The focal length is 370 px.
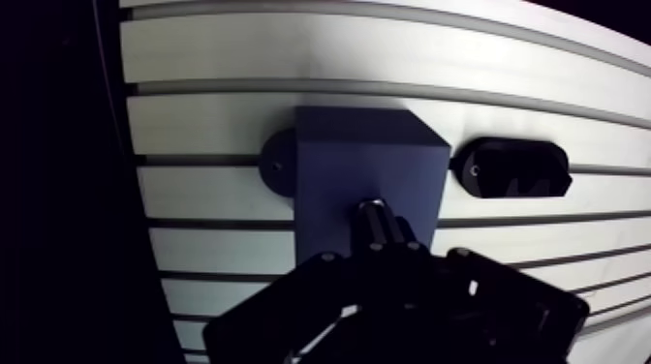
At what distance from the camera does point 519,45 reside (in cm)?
21.6

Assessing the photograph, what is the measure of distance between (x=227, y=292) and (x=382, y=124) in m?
0.188

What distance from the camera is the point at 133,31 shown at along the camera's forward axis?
200 millimetres

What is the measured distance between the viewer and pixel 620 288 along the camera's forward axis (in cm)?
34.3

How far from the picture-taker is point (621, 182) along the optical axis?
27.2 centimetres

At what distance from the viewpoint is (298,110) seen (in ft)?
0.715

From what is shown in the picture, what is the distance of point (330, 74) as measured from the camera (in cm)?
22.1

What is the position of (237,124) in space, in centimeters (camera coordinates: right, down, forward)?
(-4.7, -3.9, 23.3)

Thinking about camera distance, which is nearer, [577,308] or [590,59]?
[577,308]

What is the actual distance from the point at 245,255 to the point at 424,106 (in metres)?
0.169

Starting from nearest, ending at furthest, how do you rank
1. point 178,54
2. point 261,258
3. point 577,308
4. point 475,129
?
1. point 577,308
2. point 178,54
3. point 475,129
4. point 261,258

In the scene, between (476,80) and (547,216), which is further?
(547,216)

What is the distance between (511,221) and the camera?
28.5 centimetres

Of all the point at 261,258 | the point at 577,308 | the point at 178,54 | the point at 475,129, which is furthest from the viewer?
the point at 261,258

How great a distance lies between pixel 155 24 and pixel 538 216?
1.105ft

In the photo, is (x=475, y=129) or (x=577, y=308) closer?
(x=577, y=308)

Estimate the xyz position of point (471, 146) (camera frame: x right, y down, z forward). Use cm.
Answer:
(11.2, -2.8, 24.4)

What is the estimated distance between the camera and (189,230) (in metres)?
0.266

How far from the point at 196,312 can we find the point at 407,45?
270 mm

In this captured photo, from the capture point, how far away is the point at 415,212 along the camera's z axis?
0.611 ft

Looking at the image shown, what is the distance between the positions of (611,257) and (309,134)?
15.11 inches

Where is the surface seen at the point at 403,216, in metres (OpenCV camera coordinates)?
(0.047, 0.016, 0.187)

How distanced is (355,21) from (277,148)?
0.093 meters
